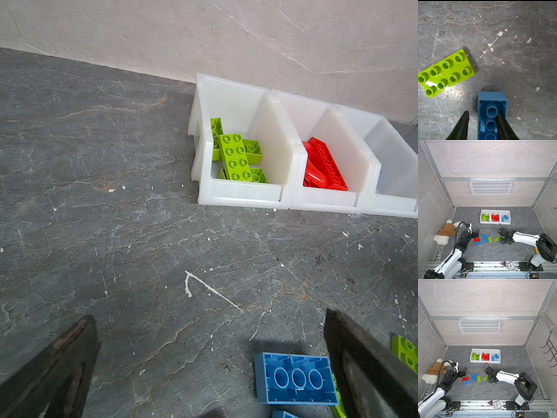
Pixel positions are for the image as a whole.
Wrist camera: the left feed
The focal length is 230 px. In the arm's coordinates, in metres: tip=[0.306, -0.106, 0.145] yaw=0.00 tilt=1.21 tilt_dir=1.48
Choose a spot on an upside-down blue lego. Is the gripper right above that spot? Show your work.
Upside-down blue lego: at (294, 378)
Going straight down, the gripper lands at: (172, 380)
Gap right in the picture ≈ 0.103 m
Gap up in the picture ≈ 0.002 m
Picture right, in the arm's axes = (cos(yaw), sin(yaw)) = (cos(0.00), sin(0.00)) = (1.000, 0.000)
Picture up, in the arm's axes = (-sin(yaw), cos(yaw)) = (0.000, 1.000)
Move = gap right × picture right + gap up × picture up = 0.103 × (1.000, 0.000) + 0.002 × (0.000, 1.000) = (0.103, 0.002) m
Goal = tip + move = (0.306, -0.106) + (0.103, 0.002) = (0.409, -0.104) m
Distance to move = √(0.103² + 0.002²) = 0.103 m
Lined up (within 0.02 m)? 0.103 ≥ 0.02, so no
